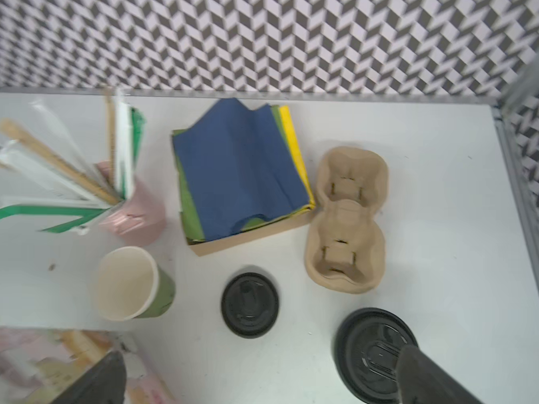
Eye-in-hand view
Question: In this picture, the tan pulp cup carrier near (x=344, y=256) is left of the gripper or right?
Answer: right

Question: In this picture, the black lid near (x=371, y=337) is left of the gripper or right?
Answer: right

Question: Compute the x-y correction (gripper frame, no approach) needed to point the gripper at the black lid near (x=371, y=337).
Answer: right: 5.3 inches; down: 5.9 inches

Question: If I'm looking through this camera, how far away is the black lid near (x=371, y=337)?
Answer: 11.1 inches

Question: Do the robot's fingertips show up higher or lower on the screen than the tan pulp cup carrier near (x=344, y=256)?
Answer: lower

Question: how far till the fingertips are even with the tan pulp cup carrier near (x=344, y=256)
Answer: 10.6 inches

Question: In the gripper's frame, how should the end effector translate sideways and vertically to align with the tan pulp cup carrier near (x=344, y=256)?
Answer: right: 5.9 inches; down: 5.8 inches

